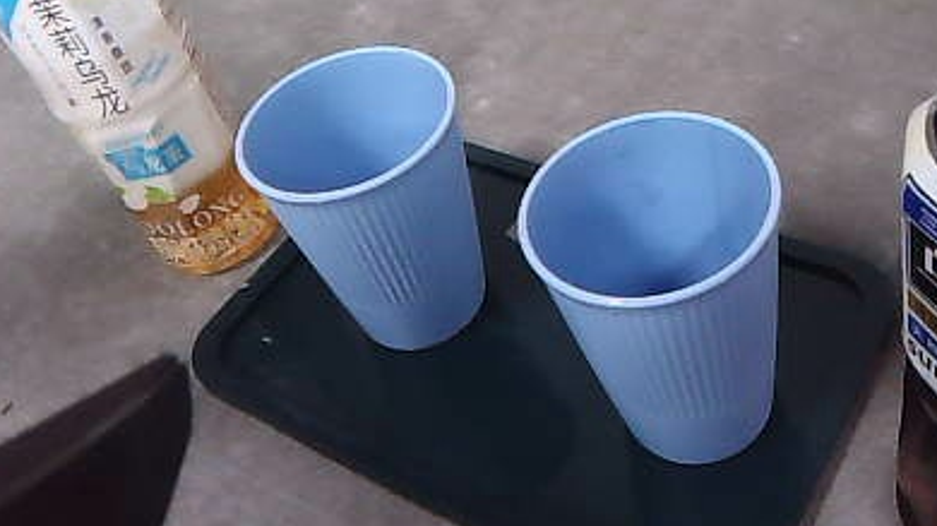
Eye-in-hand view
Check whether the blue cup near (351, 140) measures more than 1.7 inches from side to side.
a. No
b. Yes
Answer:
b
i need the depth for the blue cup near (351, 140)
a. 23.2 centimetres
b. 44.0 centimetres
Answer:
b
